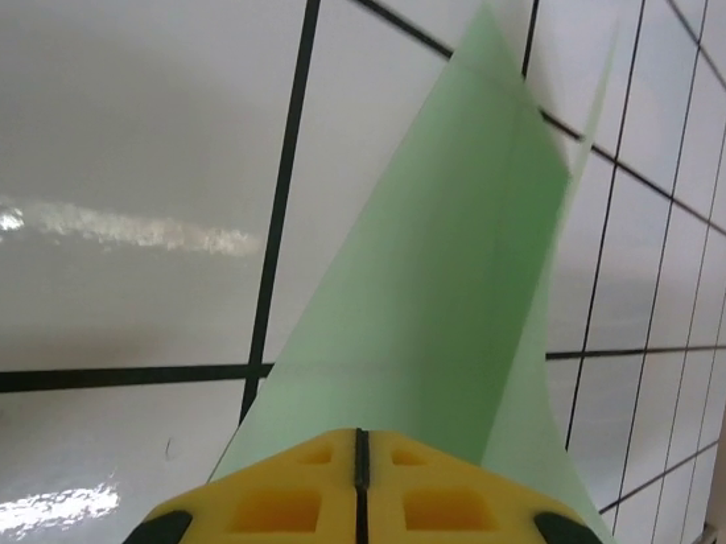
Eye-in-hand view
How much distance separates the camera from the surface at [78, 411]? Approximately 0.102 metres.
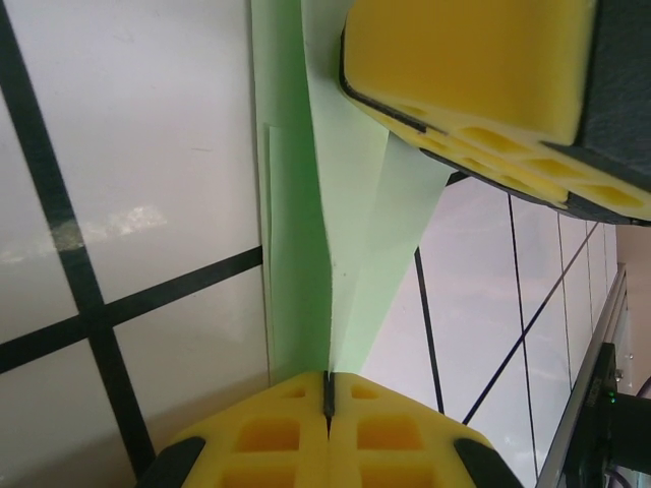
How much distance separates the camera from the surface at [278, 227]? Approximately 0.091 metres.
